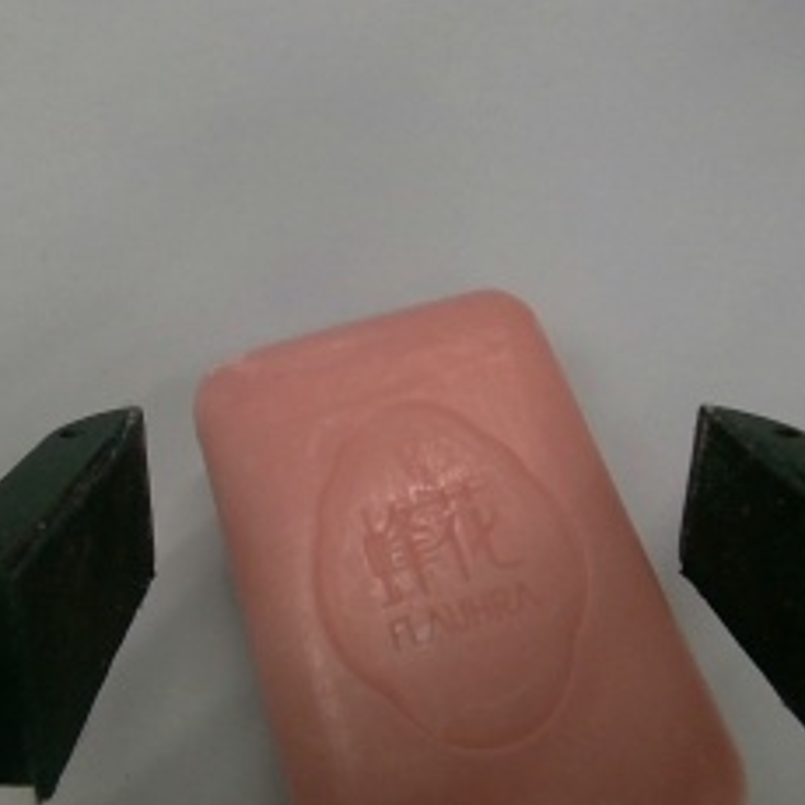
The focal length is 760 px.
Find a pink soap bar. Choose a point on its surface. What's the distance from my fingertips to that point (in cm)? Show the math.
Where the fingertips would meet: at (408, 453), depth ≈ 11.2 cm
Pink soap bar: at (484, 698), depth ≈ 8.6 cm
Ahead = object depth − fingertip depth = 8.6 − 11.2 = -2.6 cm
Right of the fingertips ≈ 0.6 cm
Down from the fingertips ≈ 2.6 cm
Straight-line distance = √(ahead² + right² + down²) = √((-2.6)² + 0.6² + 2.6²) = 3.7 cm
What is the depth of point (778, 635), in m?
0.08
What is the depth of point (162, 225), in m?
0.15
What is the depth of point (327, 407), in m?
0.10
